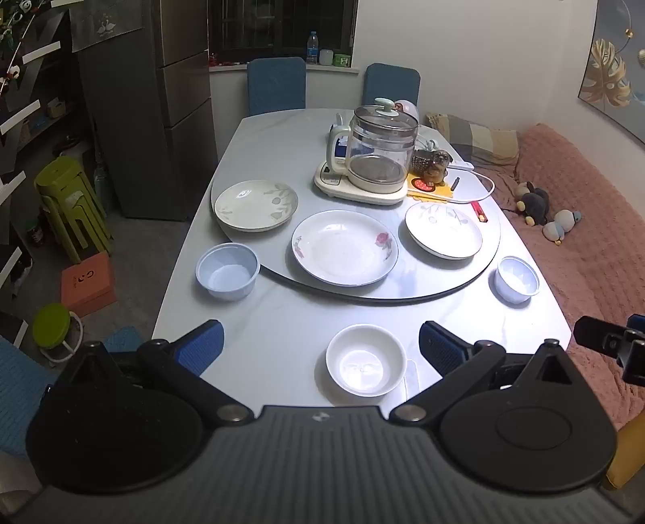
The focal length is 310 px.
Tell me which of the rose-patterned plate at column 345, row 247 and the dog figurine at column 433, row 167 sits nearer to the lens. rose-patterned plate
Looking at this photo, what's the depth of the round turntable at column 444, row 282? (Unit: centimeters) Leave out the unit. 56.7
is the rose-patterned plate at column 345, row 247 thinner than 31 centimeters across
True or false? True.
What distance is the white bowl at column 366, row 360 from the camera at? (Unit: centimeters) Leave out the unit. 46.0
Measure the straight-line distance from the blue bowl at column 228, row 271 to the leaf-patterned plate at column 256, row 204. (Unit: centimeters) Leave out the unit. 20.1
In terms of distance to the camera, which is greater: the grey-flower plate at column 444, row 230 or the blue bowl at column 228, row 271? grey-flower plate
